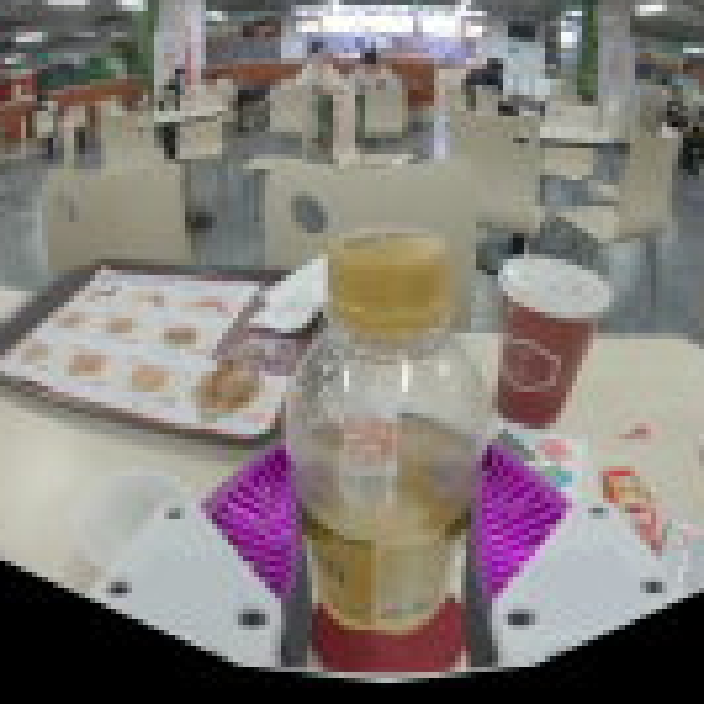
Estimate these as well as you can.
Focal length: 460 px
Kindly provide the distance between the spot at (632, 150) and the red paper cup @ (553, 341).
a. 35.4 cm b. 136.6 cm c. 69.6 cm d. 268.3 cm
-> b
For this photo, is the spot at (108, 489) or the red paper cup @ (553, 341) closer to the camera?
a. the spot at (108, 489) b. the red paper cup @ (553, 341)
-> a
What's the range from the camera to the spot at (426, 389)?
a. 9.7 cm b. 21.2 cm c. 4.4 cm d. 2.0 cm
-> a
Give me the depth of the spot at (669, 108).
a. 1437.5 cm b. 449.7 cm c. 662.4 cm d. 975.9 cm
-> b
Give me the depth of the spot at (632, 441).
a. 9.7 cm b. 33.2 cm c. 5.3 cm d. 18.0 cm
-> b
